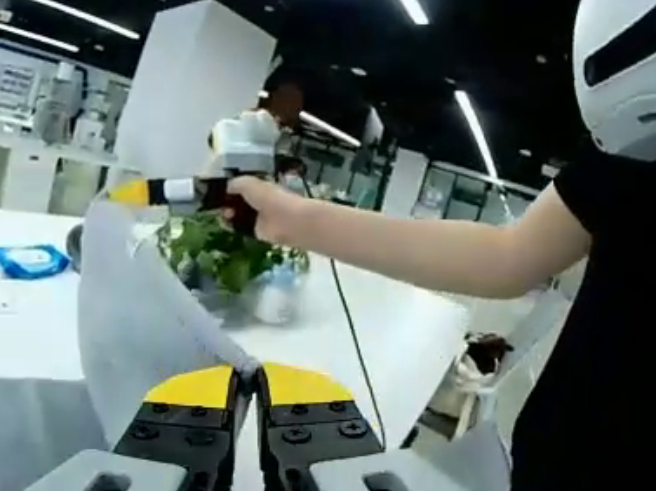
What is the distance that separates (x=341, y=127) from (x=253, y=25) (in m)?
2.118

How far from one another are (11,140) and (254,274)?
2603 millimetres

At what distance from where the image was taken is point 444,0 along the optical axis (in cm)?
233.1

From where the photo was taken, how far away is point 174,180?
35.0 cm

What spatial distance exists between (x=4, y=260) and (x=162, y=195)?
1.729 feet

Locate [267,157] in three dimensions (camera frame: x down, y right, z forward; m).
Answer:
(-0.096, -0.066, 0.392)

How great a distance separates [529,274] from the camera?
340 mm

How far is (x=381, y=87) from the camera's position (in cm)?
450.0

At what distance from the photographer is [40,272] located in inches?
23.44

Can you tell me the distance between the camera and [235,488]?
14.15 inches

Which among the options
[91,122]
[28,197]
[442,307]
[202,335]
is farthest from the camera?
[91,122]

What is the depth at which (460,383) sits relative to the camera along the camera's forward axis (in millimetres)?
1046

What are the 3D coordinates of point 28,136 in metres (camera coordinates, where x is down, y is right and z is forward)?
(-0.864, -2.515, 2.263)

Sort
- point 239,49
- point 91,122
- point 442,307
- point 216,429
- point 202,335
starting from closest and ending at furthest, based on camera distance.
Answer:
point 216,429 < point 202,335 < point 442,307 < point 91,122 < point 239,49

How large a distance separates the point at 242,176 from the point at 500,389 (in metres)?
1.095

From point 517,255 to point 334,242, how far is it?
0.624 ft

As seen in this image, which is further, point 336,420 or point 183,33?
point 183,33

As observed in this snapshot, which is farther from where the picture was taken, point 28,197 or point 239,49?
point 239,49

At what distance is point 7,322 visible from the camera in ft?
1.376

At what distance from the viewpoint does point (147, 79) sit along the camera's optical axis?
3320mm

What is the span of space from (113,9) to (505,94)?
198.65 inches

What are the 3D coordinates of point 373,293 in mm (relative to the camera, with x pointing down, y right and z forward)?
(194, 185, 1479)

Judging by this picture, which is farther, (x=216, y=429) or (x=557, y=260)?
(x=557, y=260)
